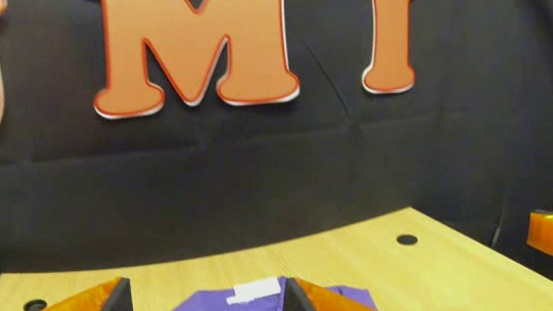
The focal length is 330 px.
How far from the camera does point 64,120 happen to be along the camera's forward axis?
50.2 cm

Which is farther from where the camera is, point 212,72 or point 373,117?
point 373,117

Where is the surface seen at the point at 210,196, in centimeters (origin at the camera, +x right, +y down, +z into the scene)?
(-13.7, 9.9, 66.9)

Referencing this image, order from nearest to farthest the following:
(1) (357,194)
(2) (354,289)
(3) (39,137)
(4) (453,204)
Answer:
(3) (39,137) < (2) (354,289) < (1) (357,194) < (4) (453,204)

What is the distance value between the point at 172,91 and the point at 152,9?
0.17 metres

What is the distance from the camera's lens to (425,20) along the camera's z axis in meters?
0.68

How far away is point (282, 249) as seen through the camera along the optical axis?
798mm

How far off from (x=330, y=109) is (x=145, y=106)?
37.5cm

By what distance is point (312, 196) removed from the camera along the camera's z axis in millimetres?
759

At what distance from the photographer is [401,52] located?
68.6 centimetres

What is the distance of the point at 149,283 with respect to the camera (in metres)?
0.65

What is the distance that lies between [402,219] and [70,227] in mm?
876

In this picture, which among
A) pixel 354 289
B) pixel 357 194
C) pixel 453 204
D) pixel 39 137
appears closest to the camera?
pixel 39 137

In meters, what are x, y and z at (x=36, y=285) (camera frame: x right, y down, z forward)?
(-0.554, 0.367, 0.568)

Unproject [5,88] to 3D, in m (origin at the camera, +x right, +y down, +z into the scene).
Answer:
(-0.488, -0.145, 0.436)

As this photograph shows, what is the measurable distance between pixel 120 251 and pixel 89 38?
0.52 meters

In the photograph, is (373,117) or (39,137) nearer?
(39,137)

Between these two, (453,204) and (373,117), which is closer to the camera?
(373,117)

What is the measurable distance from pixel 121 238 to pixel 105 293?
1.995ft

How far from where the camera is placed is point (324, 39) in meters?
0.62

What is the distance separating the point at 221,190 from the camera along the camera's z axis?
671 mm

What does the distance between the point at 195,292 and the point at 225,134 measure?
1.257 ft

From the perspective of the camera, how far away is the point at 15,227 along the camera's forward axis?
0.54 m
